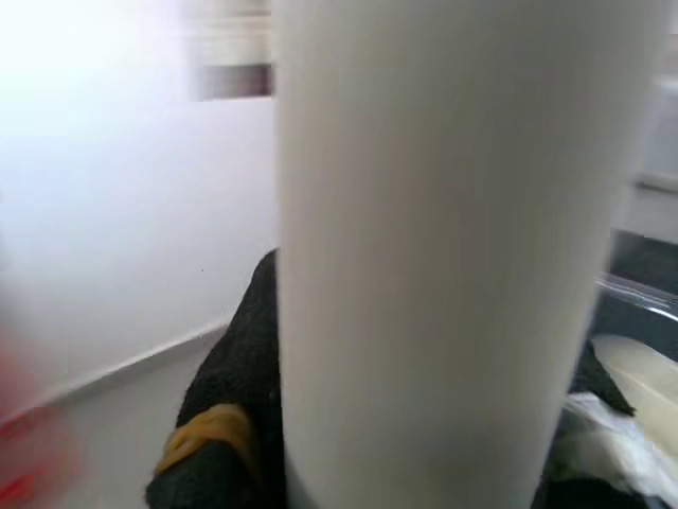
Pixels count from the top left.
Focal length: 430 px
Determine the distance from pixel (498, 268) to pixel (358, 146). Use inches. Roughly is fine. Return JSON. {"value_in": 1}
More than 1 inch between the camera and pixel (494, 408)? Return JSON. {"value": true}
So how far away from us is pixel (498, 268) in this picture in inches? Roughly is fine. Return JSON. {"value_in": 2}
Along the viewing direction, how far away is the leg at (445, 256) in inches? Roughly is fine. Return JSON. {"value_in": 2}
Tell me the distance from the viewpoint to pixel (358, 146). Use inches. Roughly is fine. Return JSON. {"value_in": 2}
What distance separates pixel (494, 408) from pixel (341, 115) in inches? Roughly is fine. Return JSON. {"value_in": 2}
